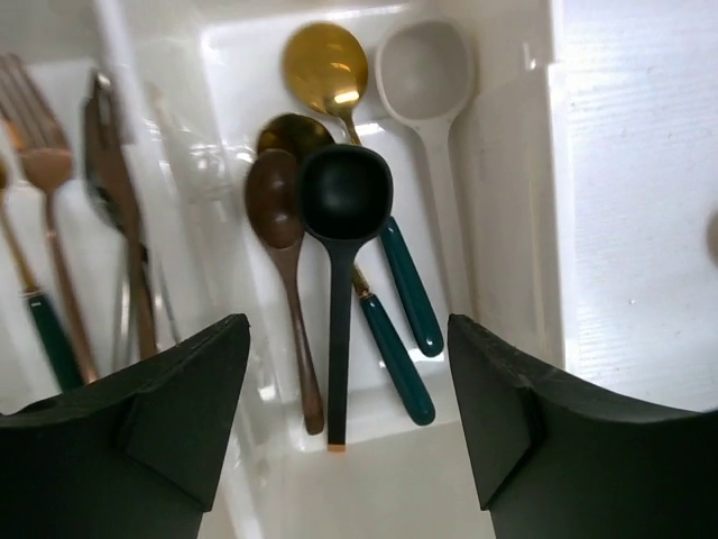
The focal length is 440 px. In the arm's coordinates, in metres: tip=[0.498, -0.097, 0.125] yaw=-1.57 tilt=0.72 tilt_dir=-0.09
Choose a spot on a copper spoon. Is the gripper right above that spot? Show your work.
Copper spoon: pixel (270, 190)
Going straight down, the gripper lands at: (339, 285)
Offset right in the image ≈ -0.032 m
Offset up in the image ≈ 0.046 m
Image right, in the arm's axes = (cos(yaw), sin(yaw)) = (cos(-1.57), sin(-1.57)) = (0.001, -1.000)
Image up, in the arm's axes = (-sin(yaw), cos(yaw)) = (1.000, 0.001)
Move = offset right × image right + offset up × image up = -0.032 × (0.001, -1.000) + 0.046 × (1.000, 0.001) = (0.046, 0.032) m
New position = tip + move = (0.498, -0.097) + (0.046, 0.032) = (0.544, -0.065) m
Length of the move = √(0.046² + 0.032²) = 0.056 m
Lined up (within 0.02 m)? 0.056 ≥ 0.02, so no
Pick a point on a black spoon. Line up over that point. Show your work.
Black spoon: pixel (344, 180)
Going straight down, the gripper lands at: (339, 285)
Offset right in the image ≈ 0.003 m
Offset up in the image ≈ 0.050 m
Image right, in the arm's axes = (cos(yaw), sin(yaw)) = (cos(-1.57), sin(-1.57)) = (0.001, -1.000)
Image up, in the arm's axes = (-sin(yaw), cos(yaw)) = (1.000, 0.001)
Move = offset right × image right + offset up × image up = 0.003 × (0.001, -1.000) + 0.050 × (1.000, 0.001) = (0.050, -0.003) m
New position = tip + move = (0.498, -0.097) + (0.050, -0.003) = (0.548, -0.100) m
Length of the move = √(0.050² + (-0.003)²) = 0.050 m
Lined up already (within 0.02 m)? 0.050 ≥ 0.02, so no
